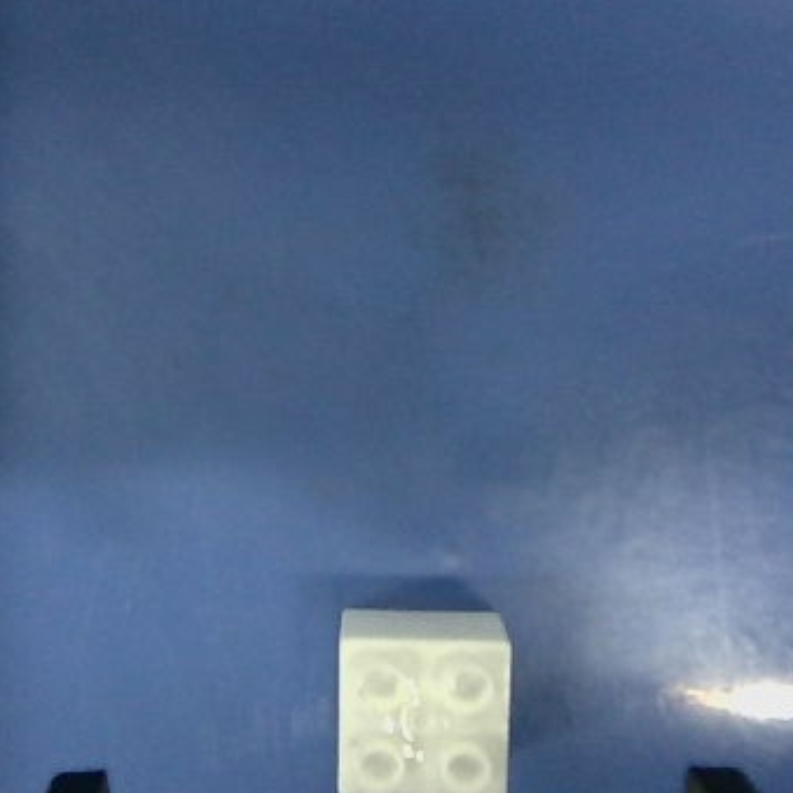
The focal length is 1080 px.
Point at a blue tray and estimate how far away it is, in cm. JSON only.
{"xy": [237, 239], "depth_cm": 23.4}
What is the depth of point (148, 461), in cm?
24.1
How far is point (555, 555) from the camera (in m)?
0.238
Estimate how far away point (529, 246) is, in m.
0.230
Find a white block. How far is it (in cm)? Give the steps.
Location: (424, 677)
Edge pixels: (339, 705), (509, 708)
Size in pixels = √((509 - 339)² + (708 - 705)²) = 170 px
Physical size ≈ 3.5 cm
Distance = focal length × physical size / size in pixels = 1080 × 3.5 / 170 = 22.2 cm
